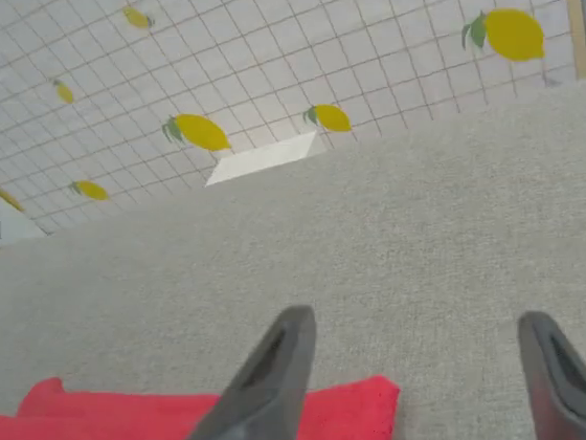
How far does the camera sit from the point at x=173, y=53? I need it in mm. 974 mm
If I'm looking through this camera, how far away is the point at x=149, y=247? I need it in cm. 42.4 cm
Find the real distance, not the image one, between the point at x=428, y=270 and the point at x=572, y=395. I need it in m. 0.176 m
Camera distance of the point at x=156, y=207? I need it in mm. 485 mm
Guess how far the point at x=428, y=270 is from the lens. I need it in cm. 24.9 cm
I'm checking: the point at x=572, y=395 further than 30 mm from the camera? Yes
